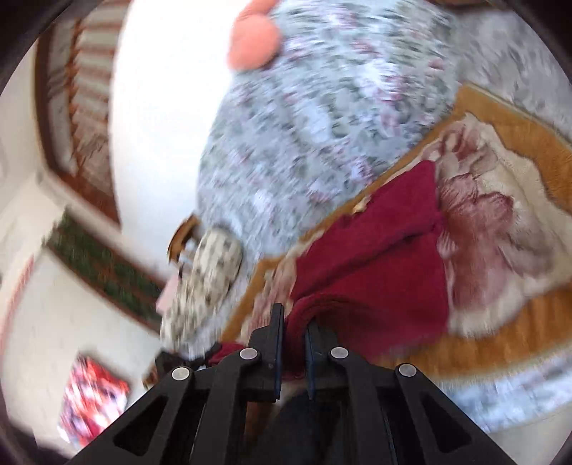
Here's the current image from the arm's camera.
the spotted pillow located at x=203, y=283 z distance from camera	35 in
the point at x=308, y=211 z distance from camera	28 in
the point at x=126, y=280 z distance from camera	73 in
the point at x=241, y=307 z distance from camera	33 in
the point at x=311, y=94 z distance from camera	19 in
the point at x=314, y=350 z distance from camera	3 in
